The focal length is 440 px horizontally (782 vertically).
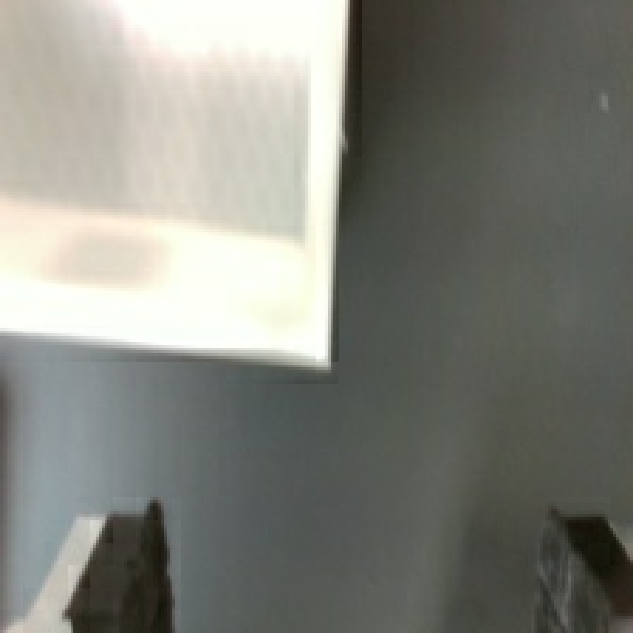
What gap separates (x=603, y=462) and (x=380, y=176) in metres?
0.10

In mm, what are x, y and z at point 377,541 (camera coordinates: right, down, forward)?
(21, 47, 163)

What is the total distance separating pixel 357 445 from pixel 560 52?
94 millimetres

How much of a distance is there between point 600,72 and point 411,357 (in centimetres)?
7.5

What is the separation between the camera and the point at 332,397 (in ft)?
0.50

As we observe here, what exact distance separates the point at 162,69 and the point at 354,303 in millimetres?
70

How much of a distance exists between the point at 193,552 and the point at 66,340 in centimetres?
5.8

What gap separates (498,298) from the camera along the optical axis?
5.83 inches

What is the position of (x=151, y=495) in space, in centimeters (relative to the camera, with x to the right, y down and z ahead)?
(-5.8, 3.6, 15.4)

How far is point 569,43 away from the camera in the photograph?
134mm

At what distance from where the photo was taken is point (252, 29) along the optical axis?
5.01 inches

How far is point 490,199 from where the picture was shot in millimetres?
141

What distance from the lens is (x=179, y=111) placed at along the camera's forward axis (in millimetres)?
130

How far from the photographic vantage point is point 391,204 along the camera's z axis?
140mm

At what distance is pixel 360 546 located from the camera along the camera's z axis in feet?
0.54

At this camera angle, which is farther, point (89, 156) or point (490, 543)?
point (490, 543)

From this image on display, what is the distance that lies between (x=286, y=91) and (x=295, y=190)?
16 mm

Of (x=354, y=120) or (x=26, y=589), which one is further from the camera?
(x=26, y=589)

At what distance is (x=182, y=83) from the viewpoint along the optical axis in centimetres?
12.9

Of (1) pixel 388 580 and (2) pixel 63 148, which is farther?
(1) pixel 388 580

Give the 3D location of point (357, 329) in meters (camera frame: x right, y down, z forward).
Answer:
(0.012, 0.003, 0.147)
